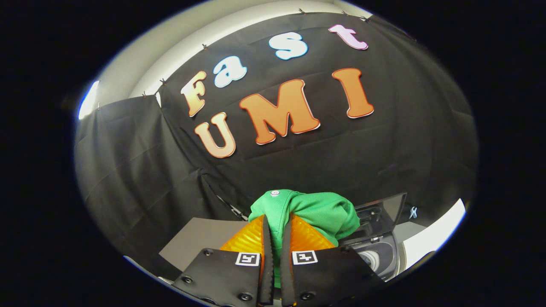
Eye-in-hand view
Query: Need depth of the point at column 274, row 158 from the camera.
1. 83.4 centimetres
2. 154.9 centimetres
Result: 1. 83.4 centimetres
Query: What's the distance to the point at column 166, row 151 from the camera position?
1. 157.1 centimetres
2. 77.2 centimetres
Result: 2. 77.2 centimetres
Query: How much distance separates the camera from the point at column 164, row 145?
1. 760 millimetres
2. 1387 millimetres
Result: 1. 760 millimetres
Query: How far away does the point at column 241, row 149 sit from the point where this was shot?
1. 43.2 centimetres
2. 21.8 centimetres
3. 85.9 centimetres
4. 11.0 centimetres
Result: 3. 85.9 centimetres
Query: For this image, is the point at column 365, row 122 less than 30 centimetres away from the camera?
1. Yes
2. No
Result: 2. No
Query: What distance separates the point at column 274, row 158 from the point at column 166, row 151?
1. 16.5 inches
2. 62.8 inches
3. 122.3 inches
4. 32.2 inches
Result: 4. 32.2 inches
